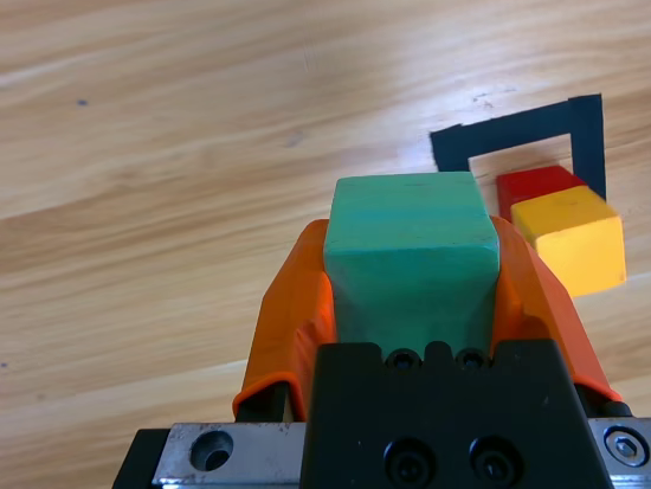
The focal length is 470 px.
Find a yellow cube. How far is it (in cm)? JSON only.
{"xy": [574, 231], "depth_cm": 21.4}
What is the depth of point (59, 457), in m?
0.360
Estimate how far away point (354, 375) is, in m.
0.072
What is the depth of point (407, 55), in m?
0.258
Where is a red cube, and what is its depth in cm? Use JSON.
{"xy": [519, 186], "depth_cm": 26.8}
